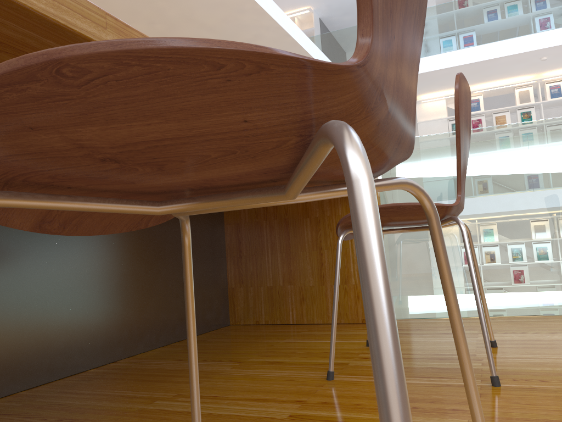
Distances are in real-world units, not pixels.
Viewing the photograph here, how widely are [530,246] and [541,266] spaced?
8 centimetres

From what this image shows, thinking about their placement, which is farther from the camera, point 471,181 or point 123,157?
point 471,181

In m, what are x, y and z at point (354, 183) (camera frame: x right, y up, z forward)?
(0.03, 0.01, 0.21)

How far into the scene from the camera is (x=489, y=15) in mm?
6697

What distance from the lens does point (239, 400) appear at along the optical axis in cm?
103

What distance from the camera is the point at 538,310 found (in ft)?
6.20

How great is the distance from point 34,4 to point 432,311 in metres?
1.86

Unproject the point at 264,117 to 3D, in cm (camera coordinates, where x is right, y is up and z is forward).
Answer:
(-1, 5, 25)

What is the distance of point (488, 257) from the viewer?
1960 millimetres

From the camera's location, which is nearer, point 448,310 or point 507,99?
point 448,310

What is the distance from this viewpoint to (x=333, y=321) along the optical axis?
117 centimetres

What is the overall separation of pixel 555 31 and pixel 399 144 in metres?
7.16

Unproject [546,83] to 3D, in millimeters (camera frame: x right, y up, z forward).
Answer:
(4054, 1941, 7435)

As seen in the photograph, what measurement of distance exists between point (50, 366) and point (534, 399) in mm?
1175

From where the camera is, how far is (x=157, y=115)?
25cm

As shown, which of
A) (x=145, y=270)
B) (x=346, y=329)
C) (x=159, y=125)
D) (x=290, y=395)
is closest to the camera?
(x=159, y=125)

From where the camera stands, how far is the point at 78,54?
225 millimetres

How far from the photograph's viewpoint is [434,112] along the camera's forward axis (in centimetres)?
797

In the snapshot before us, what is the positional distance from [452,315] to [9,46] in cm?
57

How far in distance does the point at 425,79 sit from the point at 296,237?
5.85 meters

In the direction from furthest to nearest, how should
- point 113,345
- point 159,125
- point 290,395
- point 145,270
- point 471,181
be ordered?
point 471,181, point 145,270, point 113,345, point 290,395, point 159,125

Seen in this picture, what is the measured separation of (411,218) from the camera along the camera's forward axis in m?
1.15

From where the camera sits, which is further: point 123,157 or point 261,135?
point 123,157
